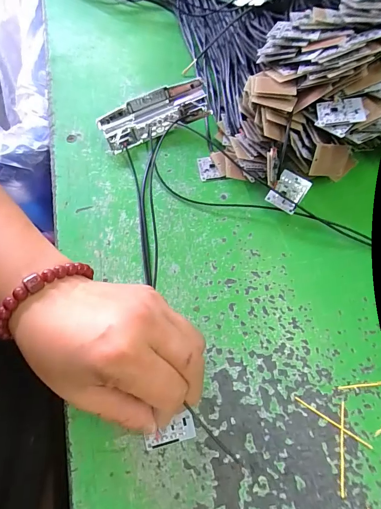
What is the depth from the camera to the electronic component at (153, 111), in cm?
30.6
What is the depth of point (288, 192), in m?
0.269
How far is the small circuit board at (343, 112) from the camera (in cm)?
25.6
